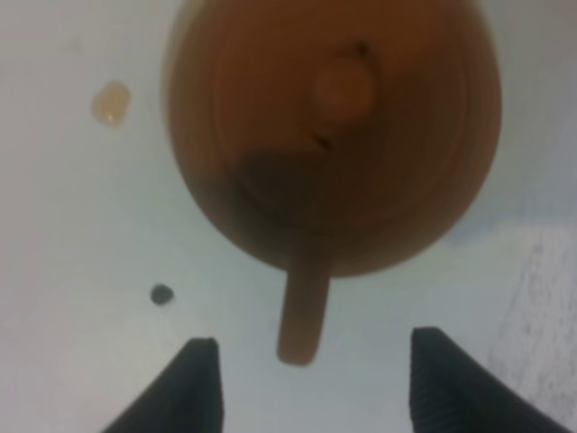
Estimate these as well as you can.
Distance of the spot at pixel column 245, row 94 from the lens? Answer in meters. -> 0.179 m.
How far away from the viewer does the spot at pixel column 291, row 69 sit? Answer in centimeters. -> 17.6 cm.
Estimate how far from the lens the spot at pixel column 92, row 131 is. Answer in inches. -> 7.9 in.
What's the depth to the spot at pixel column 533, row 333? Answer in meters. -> 0.220 m.
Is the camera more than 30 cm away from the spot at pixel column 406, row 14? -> No.
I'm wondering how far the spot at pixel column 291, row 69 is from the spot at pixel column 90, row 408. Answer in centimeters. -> 15.9 cm.
